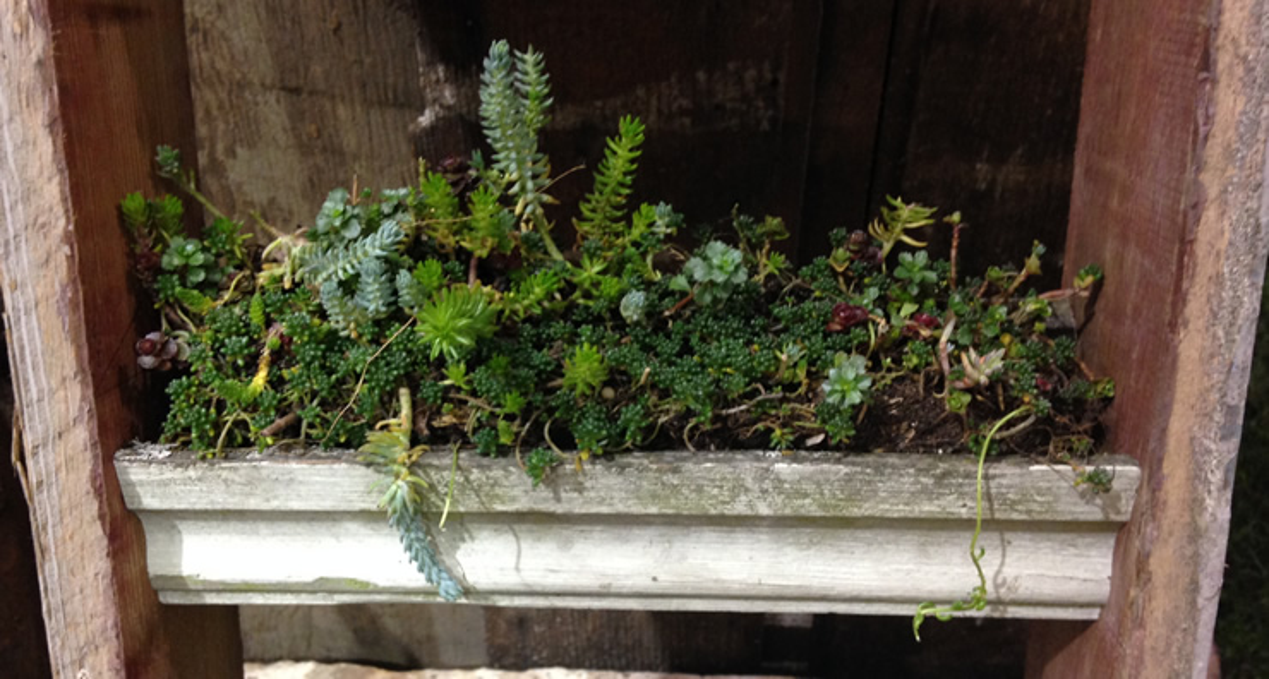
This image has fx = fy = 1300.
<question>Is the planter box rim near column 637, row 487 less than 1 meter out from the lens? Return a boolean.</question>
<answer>True</answer>
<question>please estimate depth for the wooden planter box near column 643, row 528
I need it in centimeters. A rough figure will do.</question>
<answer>58 centimeters.</answer>
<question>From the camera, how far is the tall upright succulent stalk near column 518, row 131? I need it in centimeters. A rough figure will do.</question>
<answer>57 centimeters.</answer>
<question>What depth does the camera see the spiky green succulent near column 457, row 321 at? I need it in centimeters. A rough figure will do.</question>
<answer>53 centimeters.</answer>
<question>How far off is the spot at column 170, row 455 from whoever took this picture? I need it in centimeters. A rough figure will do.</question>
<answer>57 centimeters.</answer>
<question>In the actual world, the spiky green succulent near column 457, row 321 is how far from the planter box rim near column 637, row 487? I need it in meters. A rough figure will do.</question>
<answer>0.11 meters.</answer>
